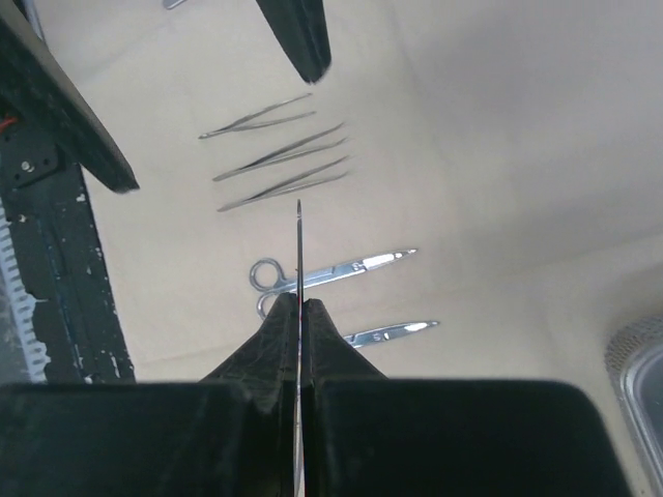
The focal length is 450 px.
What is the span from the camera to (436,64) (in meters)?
0.32

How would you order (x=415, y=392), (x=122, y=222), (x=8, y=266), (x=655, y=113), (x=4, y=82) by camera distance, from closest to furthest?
1. (x=415, y=392)
2. (x=4, y=82)
3. (x=655, y=113)
4. (x=122, y=222)
5. (x=8, y=266)

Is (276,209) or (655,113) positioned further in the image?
(276,209)

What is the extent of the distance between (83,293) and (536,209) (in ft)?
1.30

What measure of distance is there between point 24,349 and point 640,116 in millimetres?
561

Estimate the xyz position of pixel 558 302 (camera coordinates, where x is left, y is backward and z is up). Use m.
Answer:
(-0.152, -0.307, -0.037)

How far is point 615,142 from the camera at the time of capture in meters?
0.29

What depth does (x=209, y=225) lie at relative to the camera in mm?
376

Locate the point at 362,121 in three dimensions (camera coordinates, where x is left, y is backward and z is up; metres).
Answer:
(-0.023, -0.339, 0.095)

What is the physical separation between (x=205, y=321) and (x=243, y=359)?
0.31 meters

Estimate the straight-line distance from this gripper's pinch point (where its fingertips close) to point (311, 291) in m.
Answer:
0.20

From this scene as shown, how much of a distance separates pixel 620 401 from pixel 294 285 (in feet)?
0.76

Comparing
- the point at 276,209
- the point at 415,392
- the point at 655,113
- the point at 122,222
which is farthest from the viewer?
the point at 122,222

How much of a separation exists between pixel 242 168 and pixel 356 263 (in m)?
0.12

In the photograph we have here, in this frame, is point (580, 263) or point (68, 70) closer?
point (580, 263)

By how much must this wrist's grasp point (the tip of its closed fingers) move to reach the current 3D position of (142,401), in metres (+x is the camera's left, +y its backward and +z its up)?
(0.004, 0.116, 0.008)

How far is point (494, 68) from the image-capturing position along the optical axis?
0.31 meters

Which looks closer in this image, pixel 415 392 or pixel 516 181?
pixel 415 392

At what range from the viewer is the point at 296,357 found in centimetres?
9.3

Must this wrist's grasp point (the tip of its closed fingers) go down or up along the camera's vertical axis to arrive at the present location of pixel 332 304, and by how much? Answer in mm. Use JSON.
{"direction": "down", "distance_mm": 24}

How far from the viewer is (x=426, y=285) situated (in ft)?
1.08

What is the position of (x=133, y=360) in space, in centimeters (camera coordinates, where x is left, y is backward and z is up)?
(18.2, -40.0, -10.3)

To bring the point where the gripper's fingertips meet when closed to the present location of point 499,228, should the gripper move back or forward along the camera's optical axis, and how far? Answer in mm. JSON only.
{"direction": "forward", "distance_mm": 166}

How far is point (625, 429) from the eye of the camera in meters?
0.30

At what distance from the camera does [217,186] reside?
37.3cm

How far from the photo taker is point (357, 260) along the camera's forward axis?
13.50 inches

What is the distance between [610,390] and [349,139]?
0.25 m
